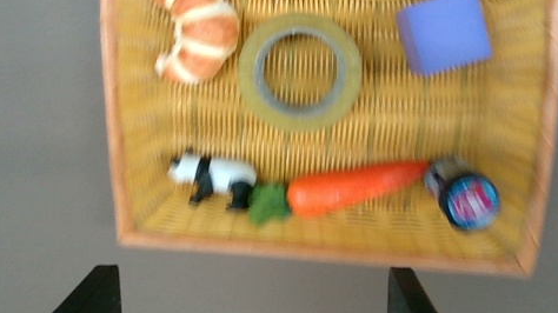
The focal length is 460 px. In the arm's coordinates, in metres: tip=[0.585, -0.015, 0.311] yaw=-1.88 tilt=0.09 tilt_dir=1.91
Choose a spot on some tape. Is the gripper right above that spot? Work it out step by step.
Tape: at (287, 117)
Going straight down, the gripper lands at: (295, 137)
Gap right in the picture: about -0.005 m
Gap up in the picture: about 0.027 m
Picture right, in the arm's axes = (cos(yaw), sin(yaw)) = (cos(-1.88), sin(-1.88)) = (-0.304, -0.953)
Picture up, in the arm's axes = (-sin(yaw), cos(yaw)) = (0.953, -0.304)
Move = gap right * picture right + gap up * picture up = -0.005 * (-0.304, -0.953) + 0.027 * (0.953, -0.304) = (0.027, -0.003) m
Goal = tip + move = (0.585, -0.015) + (0.027, -0.003) = (0.612, -0.018) m
Distance to move = sqrt(0.027^2 + (-0.003)^2) = 0.027 m
Lined up (within 0.02 m)? 0.027 >= 0.02, so no
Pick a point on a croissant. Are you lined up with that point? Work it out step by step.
Croissant: at (206, 22)
Going straight down, the gripper lands at: (295, 137)
Gap right in the picture: about -0.077 m
Gap up in the picture: about 0.115 m
Picture right, in the arm's axes = (cos(yaw), sin(yaw)) = (cos(-1.88), sin(-1.88)) = (-0.304, -0.953)
Picture up, in the arm's axes = (-sin(yaw), cos(yaw)) = (0.953, -0.304)
Move = gap right * picture right + gap up * picture up = -0.077 * (-0.304, -0.953) + 0.115 * (0.953, -0.304) = (0.133, 0.038) m
Goal = tip + move = (0.585, -0.015) + (0.133, 0.038) = (0.718, 0.023) m
Distance to move = sqrt(0.133^2 + 0.038^2) = 0.138 m
Lined up (within 0.02 m)? 0.138 >= 0.02, so no
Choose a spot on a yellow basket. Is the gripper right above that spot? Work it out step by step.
Yellow basket: at (489, 111)
Going straight down, the gripper lands at: (295, 137)
Gap right in the picture: about 0.191 m
Gap up in the picture: about 0.027 m
Picture right, in the arm's axes = (cos(yaw), sin(yaw)) = (cos(-1.88), sin(-1.88)) = (-0.304, -0.953)
Picture up, in the arm's axes = (-sin(yaw), cos(yaw)) = (0.953, -0.304)
Move = gap right * picture right + gap up * picture up = 0.191 * (-0.304, -0.953) + 0.027 * (0.953, -0.304) = (-0.032, -0.190) m
Goal = tip + move = (0.585, -0.015) + (-0.032, -0.190) = (0.553, -0.205) m
Distance to move = sqrt((-0.032)^2 + (-0.190)^2) = 0.193 m
Lined up (within 0.02 m)? 0.193 >= 0.02, so no
